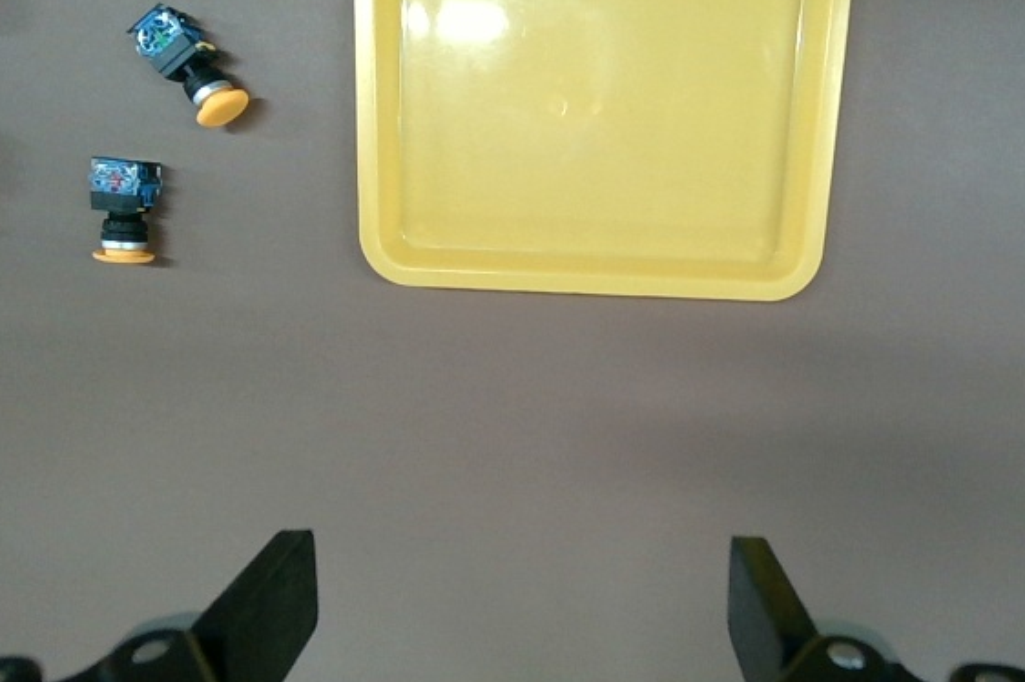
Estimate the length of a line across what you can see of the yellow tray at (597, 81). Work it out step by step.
True span ≈ 33.4 cm
Edge pixels: (358, 86), (837, 105)
Apparent span = √((837 - 358)² + (105 - 86)²) = 479 px
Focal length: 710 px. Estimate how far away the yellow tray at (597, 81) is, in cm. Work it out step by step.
Depth = focal length · true span / apparent span = 710 · 33.4 / 479 = 49.5 cm
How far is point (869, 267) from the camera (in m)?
0.54
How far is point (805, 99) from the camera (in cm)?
50.4
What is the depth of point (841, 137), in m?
0.52
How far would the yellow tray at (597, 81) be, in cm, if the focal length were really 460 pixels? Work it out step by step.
Depth = focal length · true span / apparent span = 460 · 33.4 / 479 = 32.1 cm
